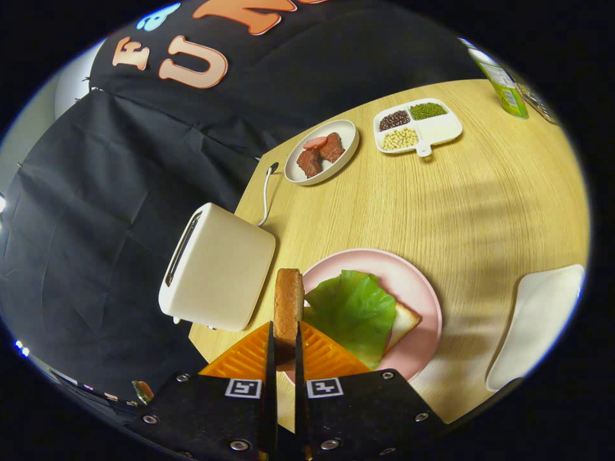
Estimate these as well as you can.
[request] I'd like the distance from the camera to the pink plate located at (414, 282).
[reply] 0.181 meters
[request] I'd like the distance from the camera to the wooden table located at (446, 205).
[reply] 0.212 meters
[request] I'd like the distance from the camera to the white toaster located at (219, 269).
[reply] 0.301 meters
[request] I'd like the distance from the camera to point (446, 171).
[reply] 0.225 meters
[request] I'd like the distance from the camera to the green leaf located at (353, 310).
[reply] 0.184 meters
